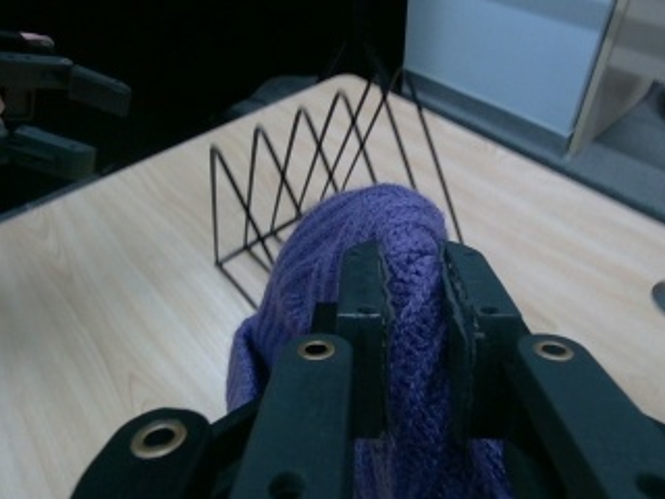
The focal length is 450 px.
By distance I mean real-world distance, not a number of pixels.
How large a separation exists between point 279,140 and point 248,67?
1.265 meters

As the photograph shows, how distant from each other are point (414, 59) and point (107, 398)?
1732 millimetres

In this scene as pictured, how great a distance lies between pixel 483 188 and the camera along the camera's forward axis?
19.46 inches

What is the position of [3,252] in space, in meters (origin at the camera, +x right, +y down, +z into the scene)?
(-0.334, 0.003, 0.487)

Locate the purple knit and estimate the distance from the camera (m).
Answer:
[389,233], 0.118 m

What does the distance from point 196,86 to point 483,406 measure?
1729 mm

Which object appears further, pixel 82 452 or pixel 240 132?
pixel 240 132

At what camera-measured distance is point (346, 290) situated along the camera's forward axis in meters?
0.085

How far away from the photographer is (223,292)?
0.427 m

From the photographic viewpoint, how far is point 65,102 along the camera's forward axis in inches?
54.59

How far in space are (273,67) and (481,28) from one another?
2.586 feet

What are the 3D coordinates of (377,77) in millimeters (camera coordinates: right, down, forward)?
(156, -594, 1553)

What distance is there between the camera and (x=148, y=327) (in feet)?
1.332

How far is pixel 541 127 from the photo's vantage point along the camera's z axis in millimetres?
1477

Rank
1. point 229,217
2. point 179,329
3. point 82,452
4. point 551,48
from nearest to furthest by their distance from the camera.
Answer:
point 82,452
point 179,329
point 229,217
point 551,48

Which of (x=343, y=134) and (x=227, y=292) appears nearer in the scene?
(x=227, y=292)

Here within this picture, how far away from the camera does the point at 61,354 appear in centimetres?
39.2

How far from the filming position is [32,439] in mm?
343
